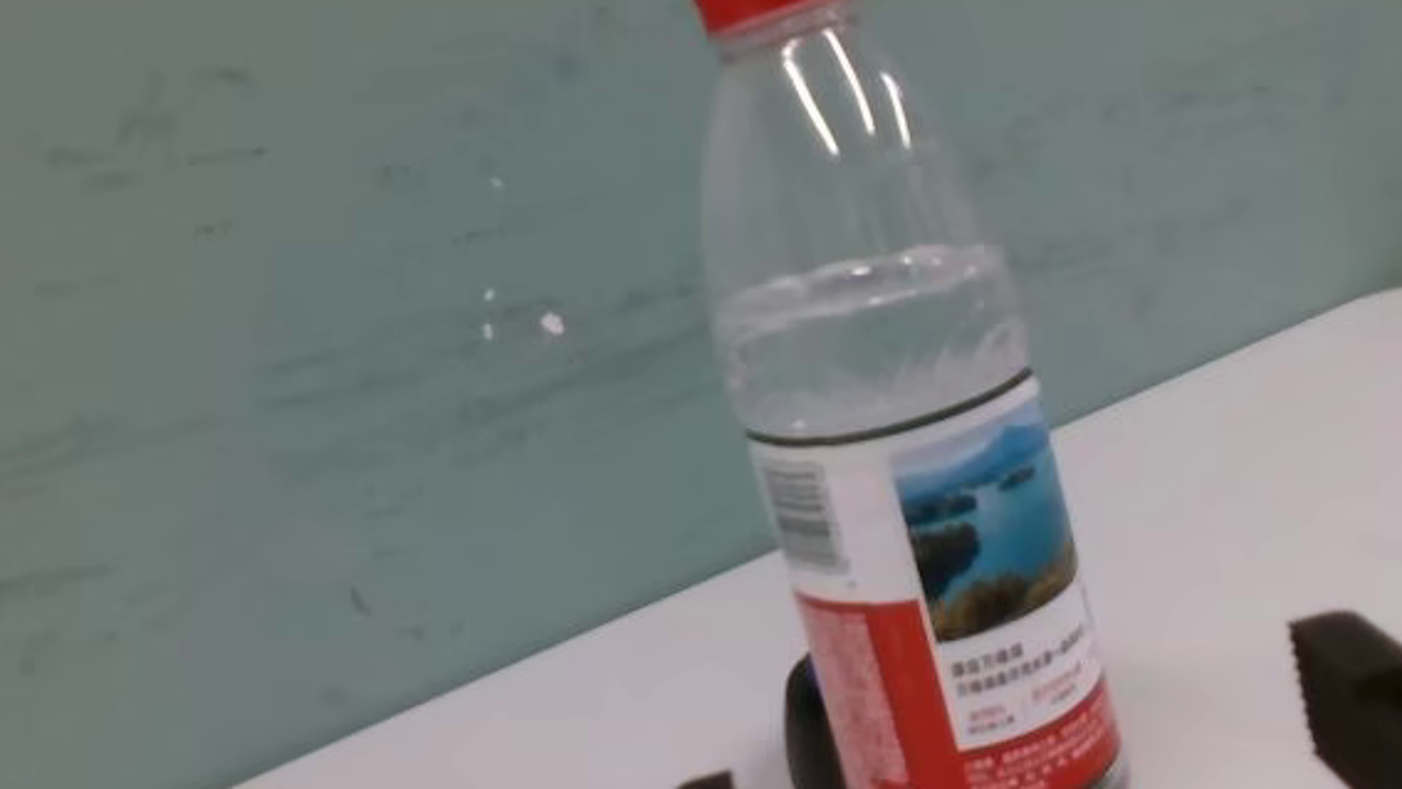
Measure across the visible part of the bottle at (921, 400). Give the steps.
True size: about 5.8 cm
Endpoints: (753, 450), (1029, 369)
Apparent size = sqrt((1029 - 753)^2 + (450 - 369)^2) = 288 px
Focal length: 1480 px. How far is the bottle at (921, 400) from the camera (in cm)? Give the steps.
Depth = focal length * true size / apparent size = 1480 * 5.8 / 288 = 29.8 cm
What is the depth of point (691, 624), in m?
0.579
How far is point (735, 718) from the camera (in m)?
0.488
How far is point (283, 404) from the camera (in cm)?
53.9
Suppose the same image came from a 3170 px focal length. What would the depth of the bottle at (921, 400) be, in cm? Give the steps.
Depth = focal length * true size / apparent size = 3170 * 5.8 / 288 = 63.8 cm
